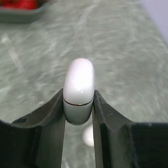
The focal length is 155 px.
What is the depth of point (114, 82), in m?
0.437
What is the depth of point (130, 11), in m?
0.634
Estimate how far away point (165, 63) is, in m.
0.594
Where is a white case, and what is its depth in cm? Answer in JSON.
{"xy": [78, 82], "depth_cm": 11.0}
